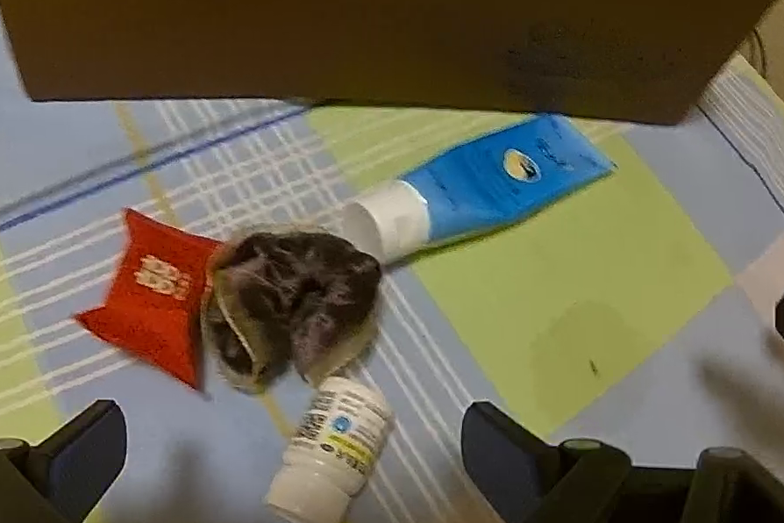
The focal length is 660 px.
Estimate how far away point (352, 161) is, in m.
0.282
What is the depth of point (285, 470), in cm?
19.5
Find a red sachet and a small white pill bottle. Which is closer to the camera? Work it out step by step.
Red sachet: at (154, 296), depth ≈ 21.6 cm
Small white pill bottle: at (334, 455), depth ≈ 19.3 cm
Compare the depths: 19.3 < 21.6
Closer to the camera: small white pill bottle
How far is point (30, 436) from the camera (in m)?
0.212
